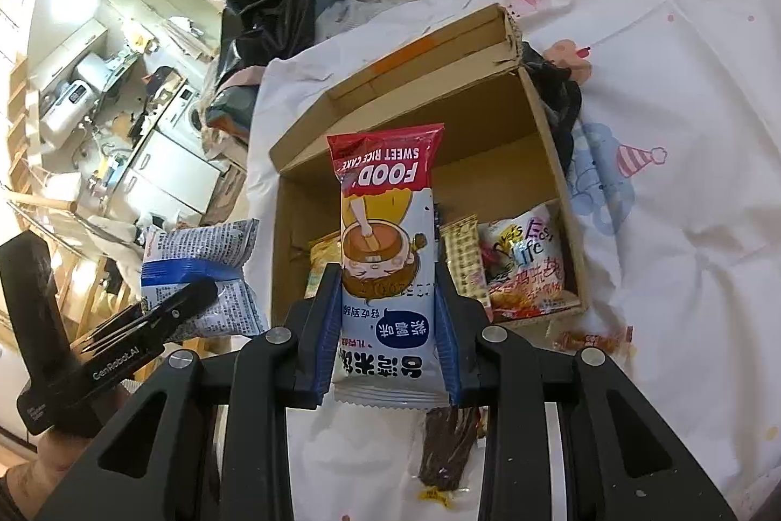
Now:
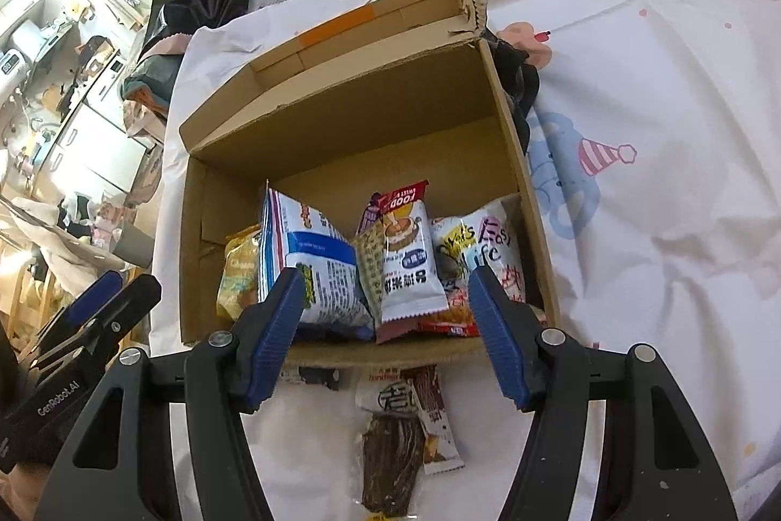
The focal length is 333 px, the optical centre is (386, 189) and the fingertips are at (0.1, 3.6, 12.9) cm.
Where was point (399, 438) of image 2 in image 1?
[458, 415]
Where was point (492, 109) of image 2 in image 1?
[534, 127]
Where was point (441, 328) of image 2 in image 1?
[495, 313]
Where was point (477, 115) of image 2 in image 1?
[525, 132]
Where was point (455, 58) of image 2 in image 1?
[501, 85]
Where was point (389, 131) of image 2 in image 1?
[452, 149]
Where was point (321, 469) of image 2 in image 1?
[386, 446]
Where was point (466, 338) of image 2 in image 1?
[514, 320]
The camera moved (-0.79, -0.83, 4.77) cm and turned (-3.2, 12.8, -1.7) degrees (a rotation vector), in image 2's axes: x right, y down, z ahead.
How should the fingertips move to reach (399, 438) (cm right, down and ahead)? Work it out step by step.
Same point in image 1: (458, 415)
Lens distortion: too large to triangulate
Depth by eye ≈ 19.6 cm
Right of the camera ≈ 1.0 cm
Down from the camera ≈ 18.5 cm
From the fingertips = (right, down, depth) − fingertips = (1.0, 18.5, 19.6) − (0.1, 3.6, 12.9) = (0.9, 14.9, 6.7) cm
If I closed now, would that point be between the fingertips? no
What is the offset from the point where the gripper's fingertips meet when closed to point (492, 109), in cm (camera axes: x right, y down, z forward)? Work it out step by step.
Same point in image 1: (534, 127)
Lens distortion: too large to triangulate
Depth by eye ≈ 26.7 cm
Right of the camera ≈ 9.0 cm
Down from the camera ≈ -6.7 cm
From the fingertips = (right, down, depth) − fingertips = (9.0, -6.7, 26.7) − (0.1, 3.6, 12.9) = (8.9, -10.3, 13.8) cm
If I closed now, would that point be between the fingertips? no
